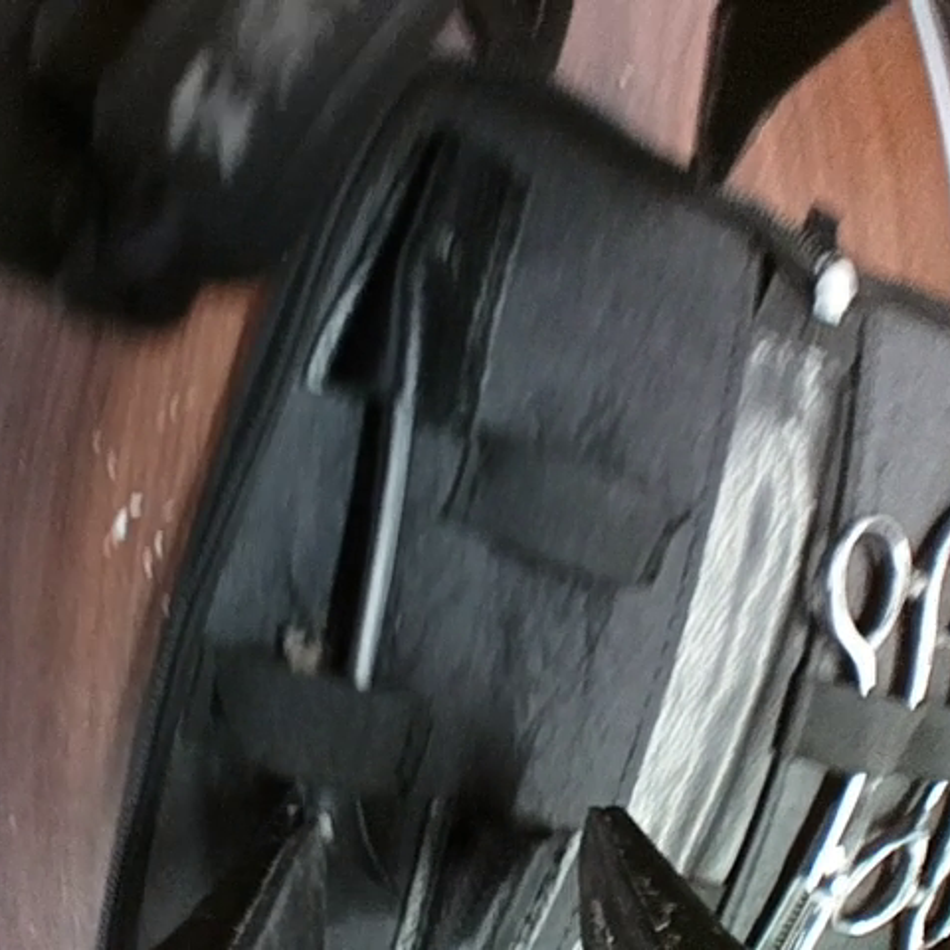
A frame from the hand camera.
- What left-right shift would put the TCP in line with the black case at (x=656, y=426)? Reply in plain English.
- The lateral shift required before the jaws line up with the black case at (x=656, y=426) is 3.8 cm right.
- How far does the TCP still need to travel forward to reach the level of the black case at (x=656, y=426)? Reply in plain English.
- Ignoring sideways offset, the black case at (x=656, y=426) is ahead of the fingertips along the gripper's axis by 5.3 cm.
